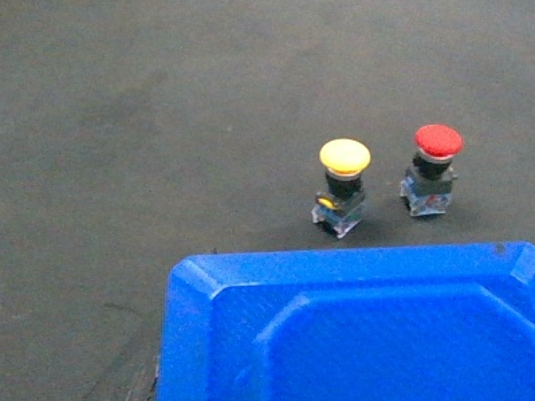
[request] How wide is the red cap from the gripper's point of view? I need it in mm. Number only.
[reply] 38
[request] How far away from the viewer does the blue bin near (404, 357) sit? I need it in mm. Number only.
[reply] 64
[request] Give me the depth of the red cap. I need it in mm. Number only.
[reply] 443
